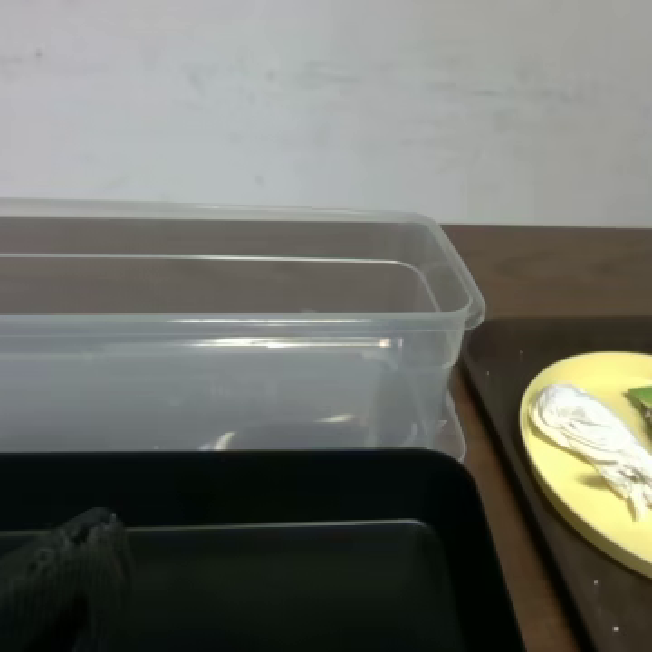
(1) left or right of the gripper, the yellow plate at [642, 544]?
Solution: Right, I think.
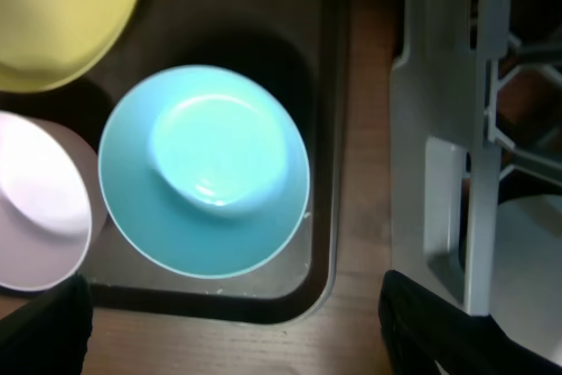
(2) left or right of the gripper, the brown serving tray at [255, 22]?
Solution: Right, I think.
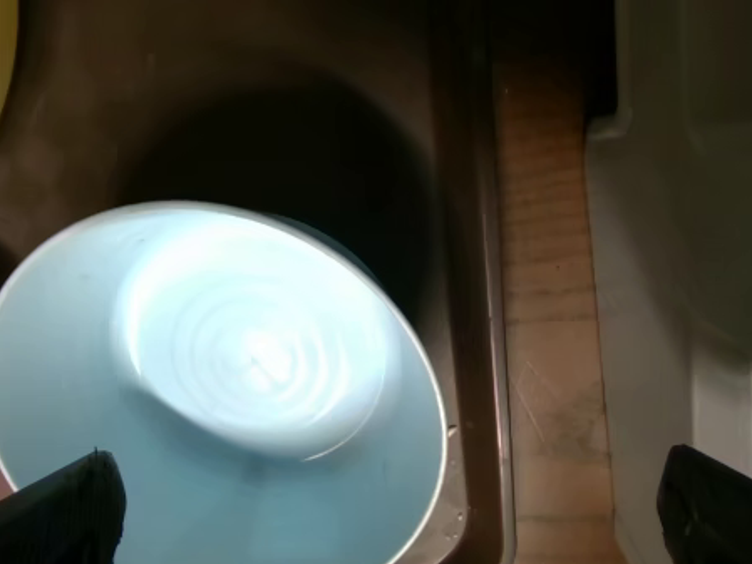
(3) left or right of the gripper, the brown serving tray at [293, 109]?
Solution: Left, I think.
